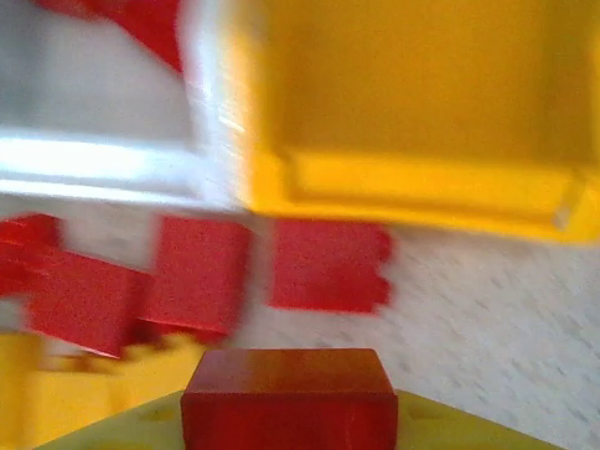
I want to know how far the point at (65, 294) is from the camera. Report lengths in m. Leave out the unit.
0.173

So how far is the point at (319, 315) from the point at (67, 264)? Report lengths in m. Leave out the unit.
0.098

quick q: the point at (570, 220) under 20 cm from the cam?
yes

